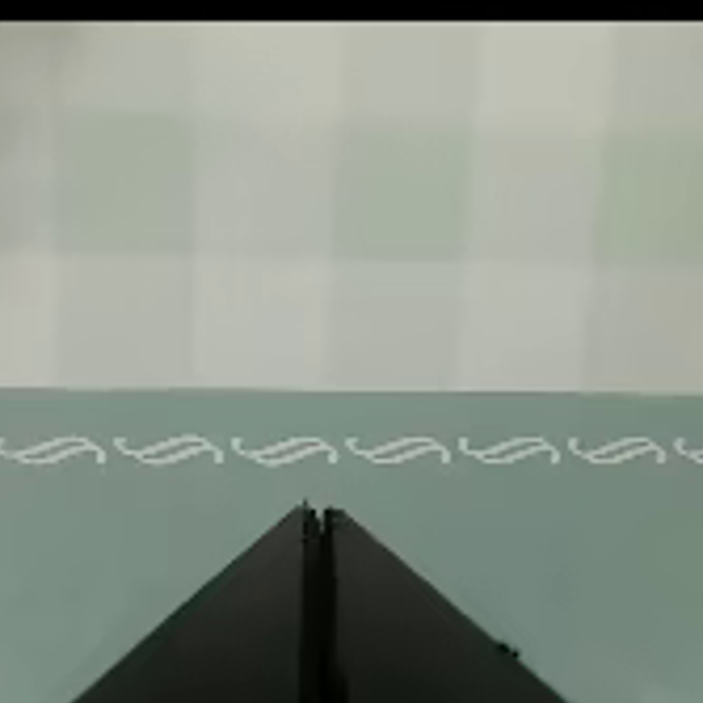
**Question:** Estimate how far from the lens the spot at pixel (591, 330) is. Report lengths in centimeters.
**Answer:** Maybe 31.2 centimeters.

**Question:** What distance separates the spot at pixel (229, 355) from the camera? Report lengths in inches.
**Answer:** Close to 11.9 inches.

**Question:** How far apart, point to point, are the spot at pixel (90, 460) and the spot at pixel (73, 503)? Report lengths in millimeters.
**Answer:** Straight line: 14 millimeters.

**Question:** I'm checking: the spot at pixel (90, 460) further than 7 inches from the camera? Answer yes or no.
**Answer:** Yes.

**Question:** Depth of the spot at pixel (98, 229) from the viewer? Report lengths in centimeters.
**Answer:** 29.0 centimeters, roughly.

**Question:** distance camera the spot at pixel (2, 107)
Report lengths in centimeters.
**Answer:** About 28.0 centimeters.

